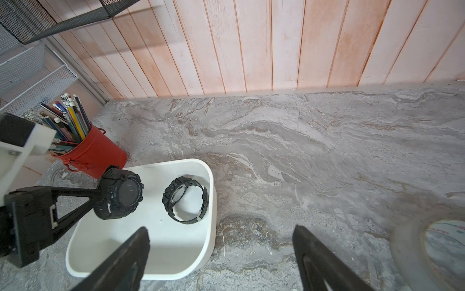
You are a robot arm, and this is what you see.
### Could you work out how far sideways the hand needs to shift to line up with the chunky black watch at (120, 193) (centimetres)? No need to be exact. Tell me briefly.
Just about 16 cm left.

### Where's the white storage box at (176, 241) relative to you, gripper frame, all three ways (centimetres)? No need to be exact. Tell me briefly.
Estimate: 8 cm left, 19 cm down and 12 cm forward.

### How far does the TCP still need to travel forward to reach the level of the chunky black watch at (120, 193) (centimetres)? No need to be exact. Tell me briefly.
I'd say 13 cm.

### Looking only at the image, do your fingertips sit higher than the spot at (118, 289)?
Yes.

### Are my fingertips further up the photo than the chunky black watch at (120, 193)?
No.

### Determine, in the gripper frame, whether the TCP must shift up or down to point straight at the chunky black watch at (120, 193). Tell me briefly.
Move down.

